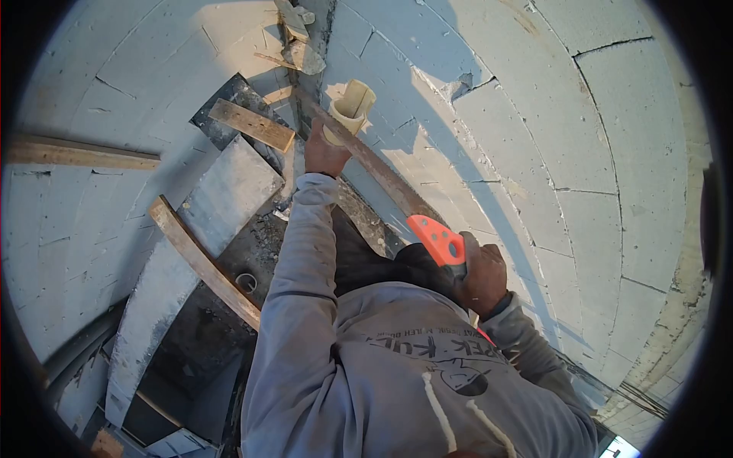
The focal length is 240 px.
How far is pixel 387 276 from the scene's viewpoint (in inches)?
21.04

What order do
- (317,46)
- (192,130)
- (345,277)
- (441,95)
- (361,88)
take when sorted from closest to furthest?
1. (361,88)
2. (345,277)
3. (441,95)
4. (317,46)
5. (192,130)

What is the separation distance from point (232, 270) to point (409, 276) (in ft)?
9.323

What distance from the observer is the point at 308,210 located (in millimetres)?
361

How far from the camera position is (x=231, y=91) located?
869 mm

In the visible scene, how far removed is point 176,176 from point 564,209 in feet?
5.718

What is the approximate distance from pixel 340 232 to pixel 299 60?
0.814m

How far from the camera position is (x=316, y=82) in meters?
1.118

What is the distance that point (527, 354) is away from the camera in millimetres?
255

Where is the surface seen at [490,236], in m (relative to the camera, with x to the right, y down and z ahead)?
(0.605, 0.063, 0.974)

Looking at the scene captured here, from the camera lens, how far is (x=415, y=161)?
3.441 feet

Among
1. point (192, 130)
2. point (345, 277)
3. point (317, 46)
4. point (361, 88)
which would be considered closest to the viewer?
point (361, 88)

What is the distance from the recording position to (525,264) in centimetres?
84.9

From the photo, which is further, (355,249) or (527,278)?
(527,278)

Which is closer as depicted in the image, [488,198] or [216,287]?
[488,198]

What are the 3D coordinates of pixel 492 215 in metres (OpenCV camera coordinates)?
(0.524, -0.031, 0.826)

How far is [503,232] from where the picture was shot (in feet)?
2.785

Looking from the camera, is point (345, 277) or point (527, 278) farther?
point (527, 278)

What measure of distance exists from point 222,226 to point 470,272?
96.0cm

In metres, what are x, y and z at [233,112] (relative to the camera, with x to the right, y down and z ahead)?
(-0.561, -0.491, 0.844)

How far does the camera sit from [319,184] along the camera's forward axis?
0.377 metres

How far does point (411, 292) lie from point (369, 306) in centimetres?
10.0

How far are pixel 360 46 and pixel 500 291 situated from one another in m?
0.798
